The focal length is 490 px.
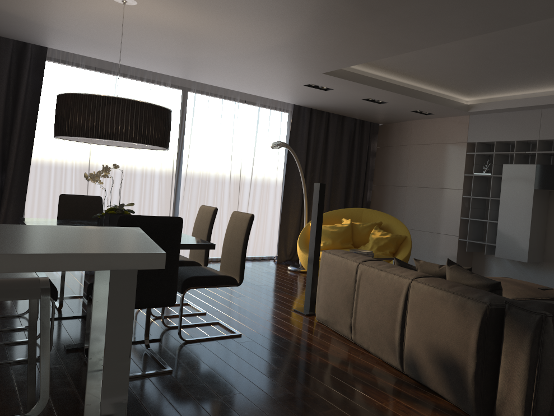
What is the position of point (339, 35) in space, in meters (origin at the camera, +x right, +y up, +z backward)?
(0.52, 1.44, -4.05)

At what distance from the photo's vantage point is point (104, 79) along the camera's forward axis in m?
6.47

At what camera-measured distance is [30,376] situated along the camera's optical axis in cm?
215

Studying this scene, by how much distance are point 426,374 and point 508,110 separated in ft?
15.3

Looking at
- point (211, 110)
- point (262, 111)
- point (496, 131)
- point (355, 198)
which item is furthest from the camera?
point (355, 198)

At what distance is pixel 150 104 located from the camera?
3647mm

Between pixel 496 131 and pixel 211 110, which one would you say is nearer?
pixel 496 131

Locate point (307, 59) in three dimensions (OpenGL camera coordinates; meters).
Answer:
(0.31, 1.49, -4.92)

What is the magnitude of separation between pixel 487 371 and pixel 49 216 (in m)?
5.34

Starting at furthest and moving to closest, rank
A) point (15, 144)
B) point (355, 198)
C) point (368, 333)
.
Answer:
point (355, 198) → point (15, 144) → point (368, 333)

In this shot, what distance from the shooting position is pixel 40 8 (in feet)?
14.1

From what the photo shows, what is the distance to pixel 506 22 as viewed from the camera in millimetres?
3338

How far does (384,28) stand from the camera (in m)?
3.76

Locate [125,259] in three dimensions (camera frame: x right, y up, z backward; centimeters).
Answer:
(-36, -12, -124)

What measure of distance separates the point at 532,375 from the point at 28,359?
2280 mm

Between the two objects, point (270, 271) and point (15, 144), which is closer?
point (15, 144)

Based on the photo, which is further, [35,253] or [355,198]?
[355,198]

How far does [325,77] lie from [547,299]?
131 inches

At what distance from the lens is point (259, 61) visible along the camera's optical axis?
523 cm

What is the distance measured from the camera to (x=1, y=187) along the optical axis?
5.85 metres

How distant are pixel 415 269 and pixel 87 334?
7.73ft

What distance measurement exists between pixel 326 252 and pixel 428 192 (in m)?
3.78

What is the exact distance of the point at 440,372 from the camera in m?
2.85
